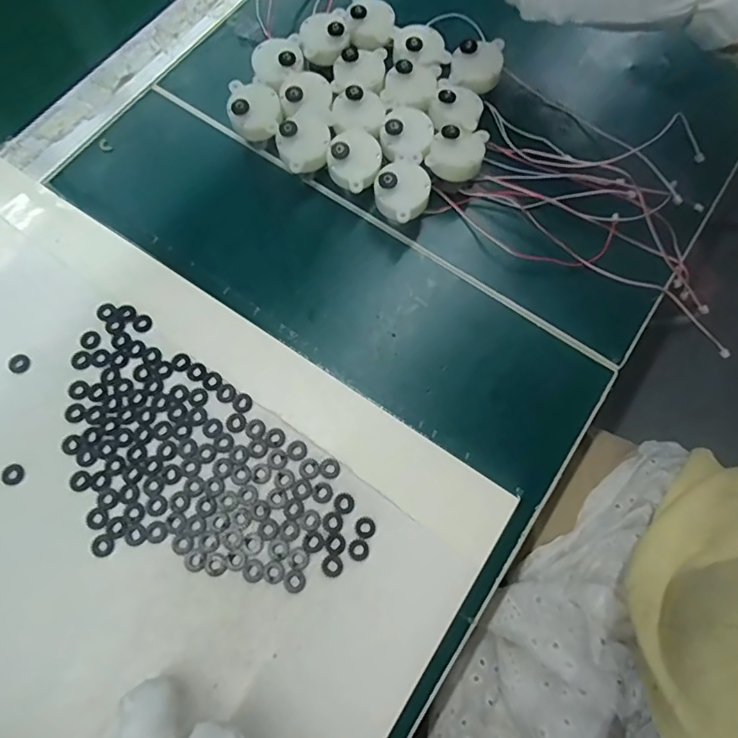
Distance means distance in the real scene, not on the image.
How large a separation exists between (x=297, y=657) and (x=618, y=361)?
0.229 metres

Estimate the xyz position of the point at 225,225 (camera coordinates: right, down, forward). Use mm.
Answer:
(-88, -88, 315)

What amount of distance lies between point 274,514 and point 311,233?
6.56 inches

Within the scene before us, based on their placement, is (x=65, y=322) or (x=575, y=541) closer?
(x=65, y=322)

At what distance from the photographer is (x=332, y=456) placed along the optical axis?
269 millimetres

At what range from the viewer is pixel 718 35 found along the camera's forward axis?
24.8 cm

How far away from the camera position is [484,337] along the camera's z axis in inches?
11.59

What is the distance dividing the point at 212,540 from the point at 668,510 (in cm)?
30.7

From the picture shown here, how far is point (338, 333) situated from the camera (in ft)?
0.962

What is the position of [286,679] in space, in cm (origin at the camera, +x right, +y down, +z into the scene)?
(-3.7, 14.1, 23.4)

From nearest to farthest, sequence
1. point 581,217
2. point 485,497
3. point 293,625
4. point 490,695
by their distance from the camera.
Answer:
point 293,625 < point 485,497 < point 581,217 < point 490,695

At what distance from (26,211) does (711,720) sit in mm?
431

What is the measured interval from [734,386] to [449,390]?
0.997 meters

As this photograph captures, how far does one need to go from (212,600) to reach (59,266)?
20.9cm

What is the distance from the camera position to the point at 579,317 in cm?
29.9

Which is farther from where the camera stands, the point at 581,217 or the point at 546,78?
the point at 546,78

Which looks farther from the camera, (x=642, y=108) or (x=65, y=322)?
(x=642, y=108)

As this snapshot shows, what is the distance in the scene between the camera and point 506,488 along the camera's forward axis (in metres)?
0.268

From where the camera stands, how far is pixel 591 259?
30.6cm

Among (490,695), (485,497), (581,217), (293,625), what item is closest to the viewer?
(293,625)

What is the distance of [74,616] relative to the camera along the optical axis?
247 millimetres

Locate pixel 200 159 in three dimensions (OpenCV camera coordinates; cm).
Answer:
(-10.8, -13.5, 33.0)

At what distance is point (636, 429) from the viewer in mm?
1078
